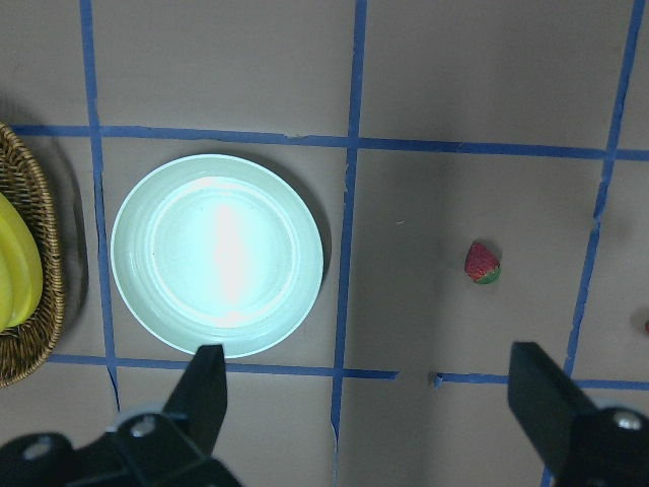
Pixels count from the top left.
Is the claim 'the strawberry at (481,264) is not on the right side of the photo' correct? No
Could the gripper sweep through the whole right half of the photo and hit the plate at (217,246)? No
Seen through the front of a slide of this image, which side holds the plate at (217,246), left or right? Left
